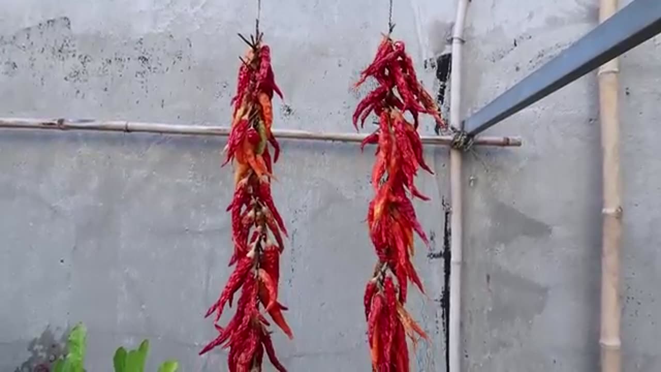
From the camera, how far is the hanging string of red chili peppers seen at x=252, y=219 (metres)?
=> 1.4 meters
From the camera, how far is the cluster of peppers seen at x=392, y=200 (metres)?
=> 1.4 meters
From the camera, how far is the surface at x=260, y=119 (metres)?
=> 1.5 meters
